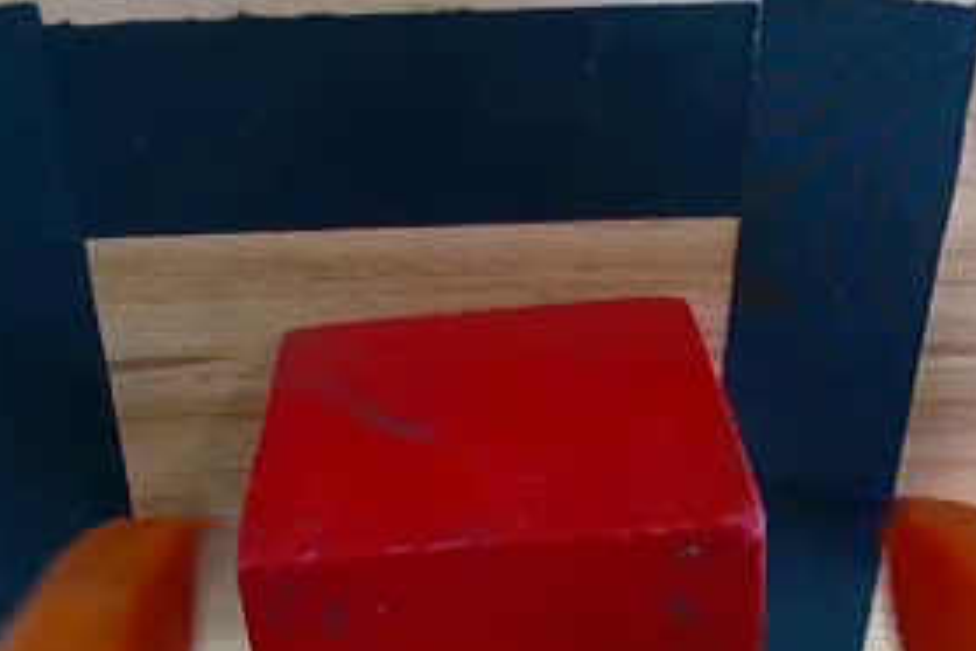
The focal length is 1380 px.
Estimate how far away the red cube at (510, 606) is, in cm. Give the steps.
True size ~ 3.8 cm
Edge pixels: (251, 627), (760, 586)
Size in pixels = sqrt((760 - 251)**2 + (627 - 586)**2) = 511 px
Distance from the camera = focal length * true size / size in pixels = 1380 * 3.8 / 511 = 10.3 cm
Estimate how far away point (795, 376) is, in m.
0.140
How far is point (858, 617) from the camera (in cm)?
15.7
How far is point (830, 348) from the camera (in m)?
0.138
